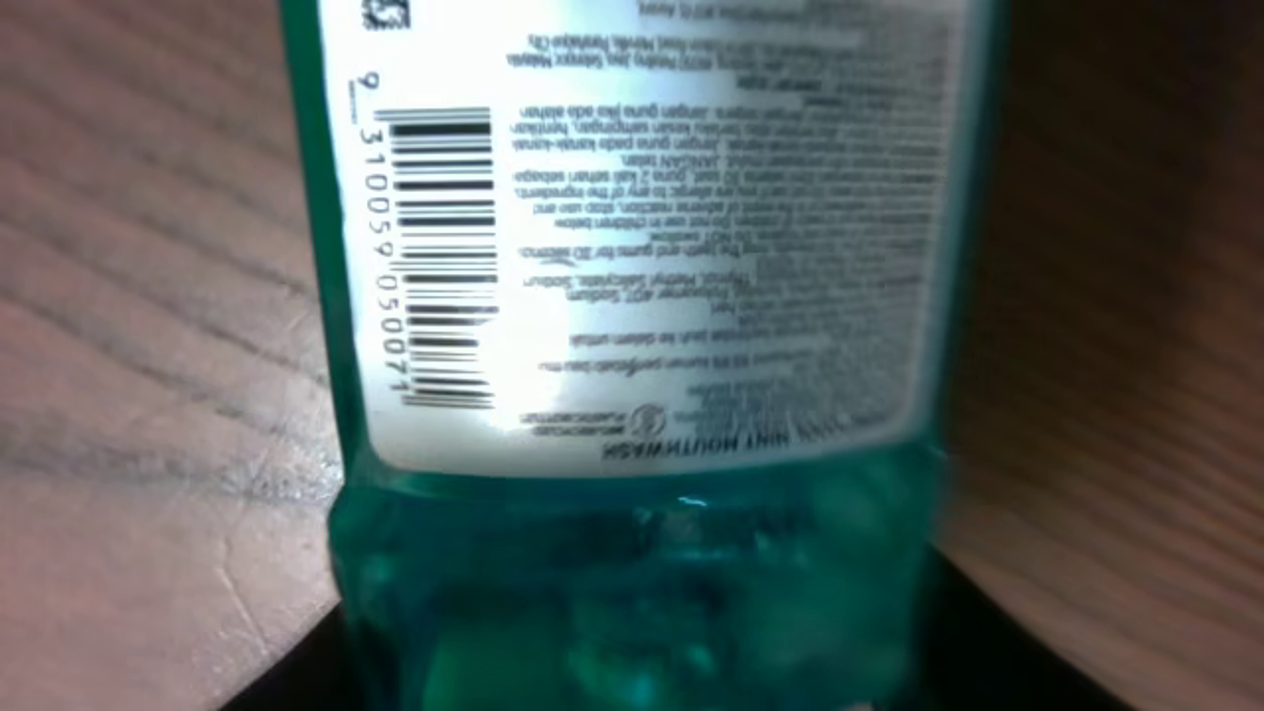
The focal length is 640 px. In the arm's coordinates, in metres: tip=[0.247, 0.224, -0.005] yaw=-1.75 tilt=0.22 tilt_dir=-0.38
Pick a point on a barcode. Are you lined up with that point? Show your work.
Barcode: pixel (441, 137)
Spot straight below the gripper: (622, 558)
Offset right in the image ≈ -0.017 m
Offset up in the image ≈ 0.060 m
Image right, in the arm's axes = (cos(yaw), sin(yaw)) = (cos(-1.75), sin(-1.75)) = (-0.178, -0.984)
Image up, in the arm's axes = (-sin(yaw), cos(yaw)) = (0.984, -0.178)
Move = offset right × image right + offset up × image up = -0.017 × (-0.178, -0.984) + 0.060 × (0.984, -0.178) = (0.062, 0.006) m
New position = tip + move = (0.247, 0.224) + (0.062, 0.006) = (0.309, 0.230) m
Length of the move = √(0.062² + 0.006²) = 0.062 m
Lined up (within 0.02 m)? 0.062 ≥ 0.02, so no
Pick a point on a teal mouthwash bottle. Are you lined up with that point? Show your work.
Teal mouthwash bottle: pixel (638, 188)
Spot straight below the gripper: (622, 558)
Offset right in the image ≈ -0.001 m
Offset up in the image ≈ 0.056 m
Image right, in the arm's axes = (cos(yaw), sin(yaw)) = (cos(-1.75), sin(-1.75)) = (-0.178, -0.984)
Image up, in the arm's axes = (-sin(yaw), cos(yaw)) = (0.984, -0.178)
Move = offset right × image right + offset up × image up = -0.001 × (-0.178, -0.984) + 0.056 × (0.984, -0.178) = (0.055, -0.009) m
New position = tip + move = (0.247, 0.224) + (0.055, -0.009) = (0.302, 0.215) m
Length of the move = √(0.055² + (-0.009)²) = 0.056 m
Lined up (within 0.02 m)? 0.056 ≥ 0.02, so no
